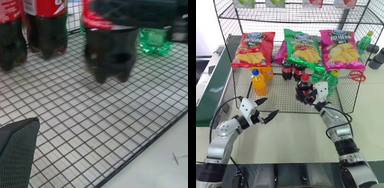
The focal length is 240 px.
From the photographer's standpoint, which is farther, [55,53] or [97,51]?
[55,53]

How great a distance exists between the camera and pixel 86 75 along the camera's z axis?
0.327 m

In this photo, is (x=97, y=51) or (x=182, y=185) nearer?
(x=182, y=185)

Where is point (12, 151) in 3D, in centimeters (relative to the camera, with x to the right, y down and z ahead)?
(-2.6, 1.8, 7.5)

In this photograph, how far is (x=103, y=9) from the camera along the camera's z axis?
197 millimetres

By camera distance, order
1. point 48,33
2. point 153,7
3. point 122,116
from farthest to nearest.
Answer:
1. point 48,33
2. point 122,116
3. point 153,7

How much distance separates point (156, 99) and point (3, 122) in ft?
0.585

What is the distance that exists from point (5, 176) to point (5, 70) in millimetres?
274

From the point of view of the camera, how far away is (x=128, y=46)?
231 mm

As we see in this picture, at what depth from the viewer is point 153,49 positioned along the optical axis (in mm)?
375

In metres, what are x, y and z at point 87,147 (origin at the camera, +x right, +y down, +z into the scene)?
(-0.006, 0.051, 0.225)

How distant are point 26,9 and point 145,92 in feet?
0.625

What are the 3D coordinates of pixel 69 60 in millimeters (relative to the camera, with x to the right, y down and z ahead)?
(-37, -51, 360)

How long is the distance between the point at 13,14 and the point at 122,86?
16.1 cm

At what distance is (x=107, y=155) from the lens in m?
0.218

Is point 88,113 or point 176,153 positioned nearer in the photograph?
point 176,153

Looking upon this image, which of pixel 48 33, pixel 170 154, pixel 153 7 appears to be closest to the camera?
pixel 153 7

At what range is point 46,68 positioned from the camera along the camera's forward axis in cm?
33.8

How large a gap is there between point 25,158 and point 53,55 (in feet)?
0.964

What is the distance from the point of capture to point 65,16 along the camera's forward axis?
12.99 inches

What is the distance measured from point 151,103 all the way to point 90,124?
0.083 meters

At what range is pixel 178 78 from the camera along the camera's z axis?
0.328 meters

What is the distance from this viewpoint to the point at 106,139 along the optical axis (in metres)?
0.233
